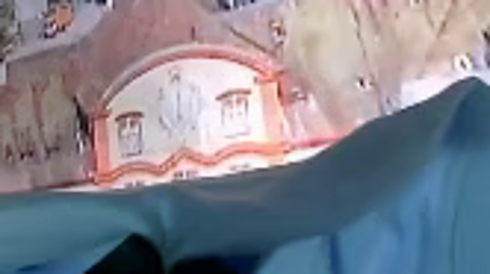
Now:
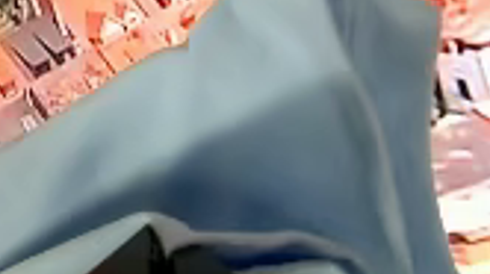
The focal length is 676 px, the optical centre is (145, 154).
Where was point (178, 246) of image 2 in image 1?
on the gripper
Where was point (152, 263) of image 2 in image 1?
on the gripper
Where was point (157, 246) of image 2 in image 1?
on the gripper
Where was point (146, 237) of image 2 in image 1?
on the gripper
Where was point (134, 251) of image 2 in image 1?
on the gripper
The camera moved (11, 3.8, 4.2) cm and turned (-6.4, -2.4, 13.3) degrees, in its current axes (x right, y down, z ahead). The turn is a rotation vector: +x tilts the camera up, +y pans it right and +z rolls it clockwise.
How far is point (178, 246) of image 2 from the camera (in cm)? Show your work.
In image 1: it moves with the camera, so can't triangulate
Depth ≈ 14.9 cm
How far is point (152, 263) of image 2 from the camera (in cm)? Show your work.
In image 1: it moves with the camera, so can't triangulate
Depth ≈ 14.1 cm
